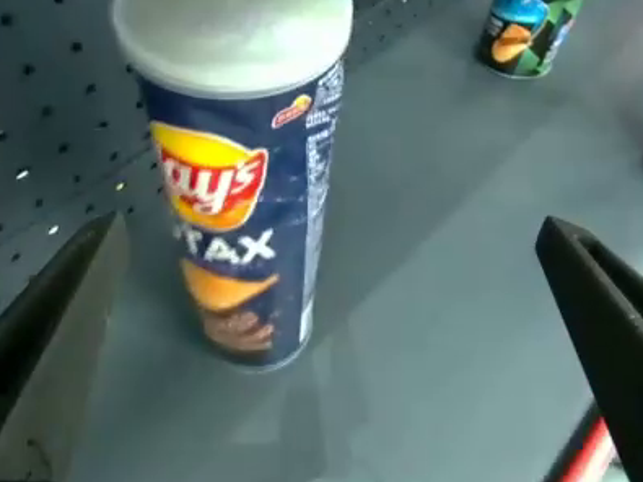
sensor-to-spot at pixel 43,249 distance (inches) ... 12.4
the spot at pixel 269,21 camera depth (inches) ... 6.1
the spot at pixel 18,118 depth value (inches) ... 10.1
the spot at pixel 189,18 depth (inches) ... 5.9
